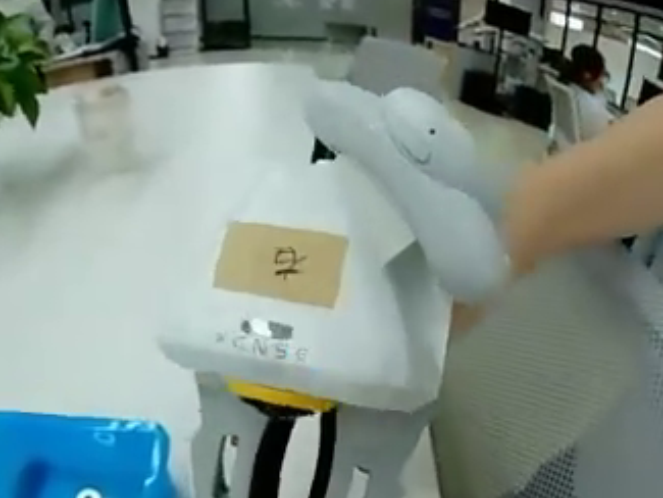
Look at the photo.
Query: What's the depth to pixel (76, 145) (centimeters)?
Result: Looks like 72.2 centimeters.
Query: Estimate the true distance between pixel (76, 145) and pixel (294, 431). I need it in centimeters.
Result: Estimated: 73.5 centimeters.
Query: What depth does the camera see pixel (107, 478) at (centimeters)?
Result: Its depth is about 20.5 centimeters.
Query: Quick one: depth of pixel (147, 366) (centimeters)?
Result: Around 29.2 centimeters.
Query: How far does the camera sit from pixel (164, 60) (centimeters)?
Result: 504.3 centimeters from the camera.
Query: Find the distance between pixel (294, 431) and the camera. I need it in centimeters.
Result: Close to 26.0 centimeters.
